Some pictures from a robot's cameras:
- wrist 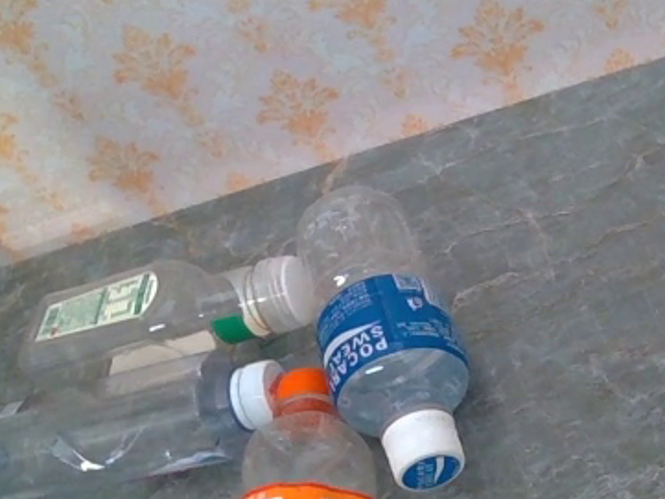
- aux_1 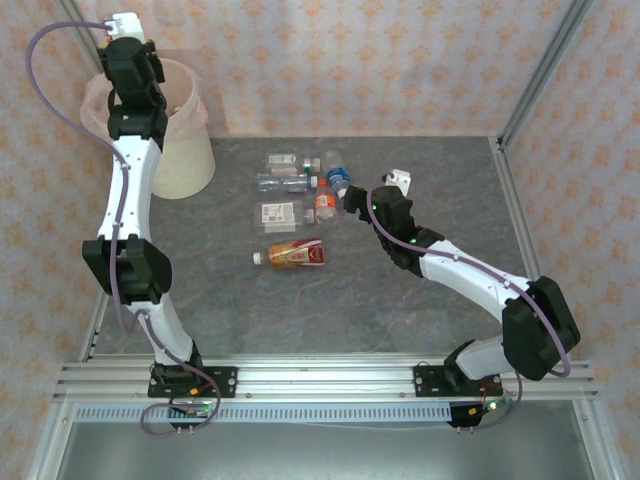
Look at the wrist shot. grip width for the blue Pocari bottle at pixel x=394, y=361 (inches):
2.3
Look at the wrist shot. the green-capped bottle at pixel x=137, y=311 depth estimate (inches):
14.9
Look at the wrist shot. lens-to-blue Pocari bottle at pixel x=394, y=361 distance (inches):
11.8
